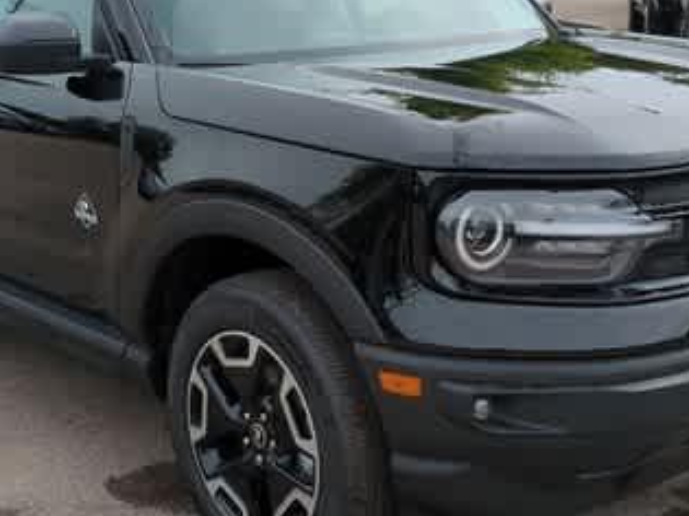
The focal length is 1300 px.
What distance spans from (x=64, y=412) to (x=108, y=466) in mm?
551

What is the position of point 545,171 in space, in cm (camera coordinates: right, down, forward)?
(42, -18, 274)

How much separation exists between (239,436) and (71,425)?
1.31m

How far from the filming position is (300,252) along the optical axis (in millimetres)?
2960

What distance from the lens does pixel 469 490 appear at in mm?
2822

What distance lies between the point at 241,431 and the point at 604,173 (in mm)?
1155

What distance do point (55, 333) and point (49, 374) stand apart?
108 centimetres

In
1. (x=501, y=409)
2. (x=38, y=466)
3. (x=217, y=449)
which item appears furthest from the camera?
(x=38, y=466)

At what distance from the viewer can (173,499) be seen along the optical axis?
3.85m

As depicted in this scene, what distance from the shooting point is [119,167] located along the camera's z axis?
352 centimetres

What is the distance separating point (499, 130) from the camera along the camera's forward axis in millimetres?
2796

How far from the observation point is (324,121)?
2.98 metres

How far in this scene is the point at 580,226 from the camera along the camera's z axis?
272 centimetres

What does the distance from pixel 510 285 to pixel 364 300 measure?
0.33 m

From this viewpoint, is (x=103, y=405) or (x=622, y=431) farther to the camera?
(x=103, y=405)

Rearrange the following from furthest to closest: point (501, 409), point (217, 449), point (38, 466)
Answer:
1. point (38, 466)
2. point (217, 449)
3. point (501, 409)

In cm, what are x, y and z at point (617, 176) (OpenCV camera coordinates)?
(57, -17, 274)

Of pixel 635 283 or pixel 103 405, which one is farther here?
pixel 103 405

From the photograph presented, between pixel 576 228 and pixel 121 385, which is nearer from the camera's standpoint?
pixel 576 228

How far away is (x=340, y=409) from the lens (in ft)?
9.62

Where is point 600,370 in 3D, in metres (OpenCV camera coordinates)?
(0.53, 0.23, 2.69)

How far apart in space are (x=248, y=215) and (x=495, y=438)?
81 centimetres

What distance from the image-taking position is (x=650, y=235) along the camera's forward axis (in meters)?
2.75
